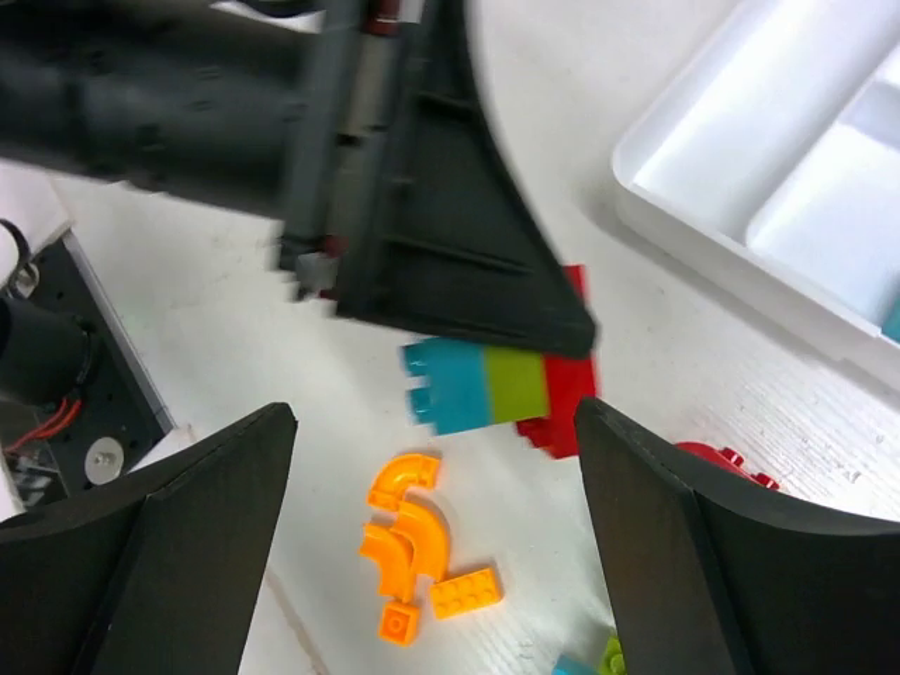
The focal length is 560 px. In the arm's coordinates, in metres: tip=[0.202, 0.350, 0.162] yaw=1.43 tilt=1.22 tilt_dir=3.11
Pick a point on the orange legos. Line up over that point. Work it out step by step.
Orange legos: pixel (409, 540)
Spot straight below the gripper: (467, 432)
Gap right in the image ≈ -0.062 m
Gap up in the image ≈ -0.034 m
Image right, in the arm's axes = (cos(yaw), sin(yaw)) = (cos(1.43), sin(1.43)) = (0.140, 0.990)
Image up, in the arm's axes = (-sin(yaw), cos(yaw)) = (-0.990, 0.140)
Move = gap right * image right + gap up * image up = -0.062 * (0.140, 0.990) + (-0.034) * (-0.990, 0.140) = (0.025, -0.066) m
Target = tip + move = (0.202, 0.350) + (0.025, -0.066) = (0.227, 0.284) m
Distance to move = sqrt(0.025^2 + (-0.066)^2) = 0.071 m
Lined up to begin with (within 0.02 m)? 0.071 >= 0.02, so no
